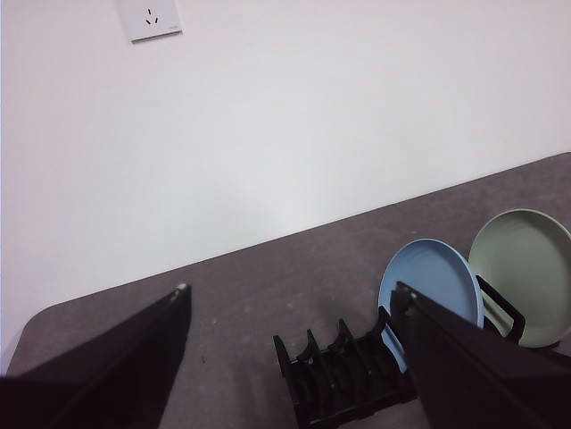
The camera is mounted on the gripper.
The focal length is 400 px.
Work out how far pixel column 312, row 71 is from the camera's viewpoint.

80.8 cm

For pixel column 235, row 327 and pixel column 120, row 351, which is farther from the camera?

pixel column 235, row 327

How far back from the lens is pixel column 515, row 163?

103.7 cm

